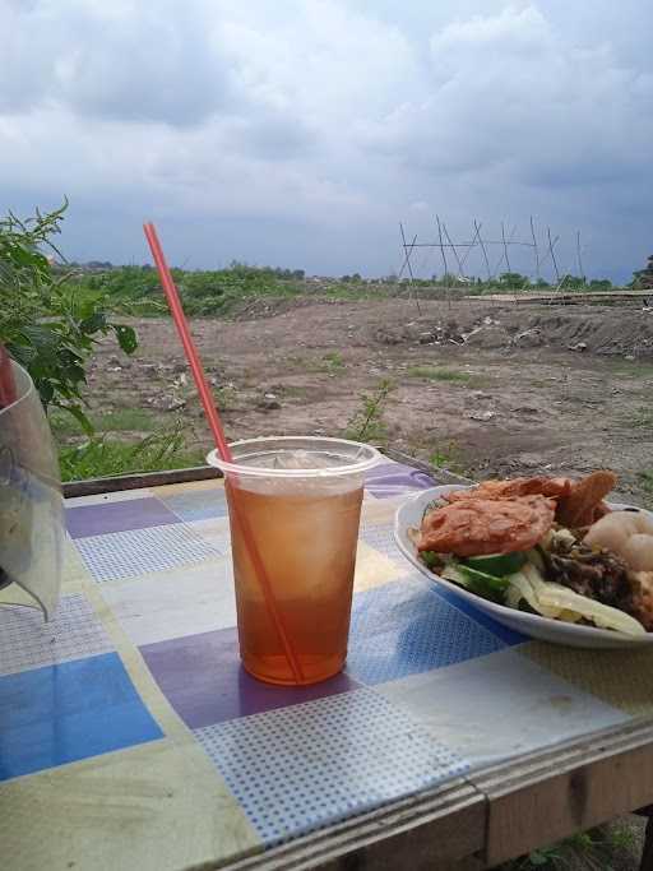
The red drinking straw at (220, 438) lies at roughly 0.53 m from the camera.
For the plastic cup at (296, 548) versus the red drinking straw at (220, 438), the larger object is the red drinking straw.
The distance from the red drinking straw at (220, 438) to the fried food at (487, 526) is 0.13 m.
